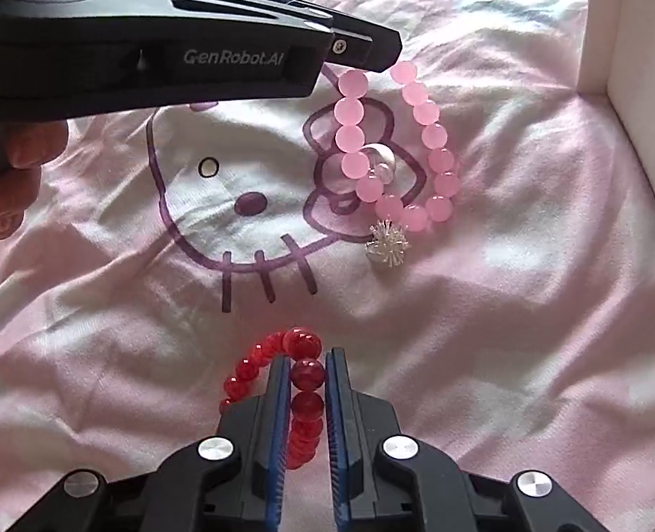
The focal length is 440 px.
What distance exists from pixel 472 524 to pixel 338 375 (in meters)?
0.057

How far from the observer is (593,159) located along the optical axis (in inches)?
7.09

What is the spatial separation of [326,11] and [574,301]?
0.482 feet

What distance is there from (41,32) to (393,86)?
0.620ft

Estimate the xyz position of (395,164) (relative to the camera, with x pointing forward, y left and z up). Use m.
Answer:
(0.202, -0.032, 0.048)

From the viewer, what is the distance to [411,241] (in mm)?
187

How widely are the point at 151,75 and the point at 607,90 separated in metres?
0.239

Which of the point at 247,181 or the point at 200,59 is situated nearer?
the point at 200,59

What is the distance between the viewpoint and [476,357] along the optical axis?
163mm

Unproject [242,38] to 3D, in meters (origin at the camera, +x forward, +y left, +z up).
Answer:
(0.079, 0.017, 0.046)

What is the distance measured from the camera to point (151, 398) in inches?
6.99

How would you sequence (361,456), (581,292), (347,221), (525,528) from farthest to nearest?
1. (347,221)
2. (581,292)
3. (361,456)
4. (525,528)

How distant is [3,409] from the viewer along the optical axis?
17.4 centimetres

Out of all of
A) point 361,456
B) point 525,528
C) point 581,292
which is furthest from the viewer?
point 581,292

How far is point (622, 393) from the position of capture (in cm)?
14.0

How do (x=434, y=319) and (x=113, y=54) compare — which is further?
(x=434, y=319)

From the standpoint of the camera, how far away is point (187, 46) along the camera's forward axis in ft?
0.236

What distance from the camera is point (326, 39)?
95 millimetres

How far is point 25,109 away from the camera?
0.194 feet

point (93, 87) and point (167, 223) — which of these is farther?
point (167, 223)

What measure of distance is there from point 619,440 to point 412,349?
9.6 centimetres

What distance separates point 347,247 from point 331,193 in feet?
0.099

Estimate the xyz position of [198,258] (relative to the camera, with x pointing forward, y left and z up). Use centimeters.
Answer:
(19.6, 6.0, 0.3)
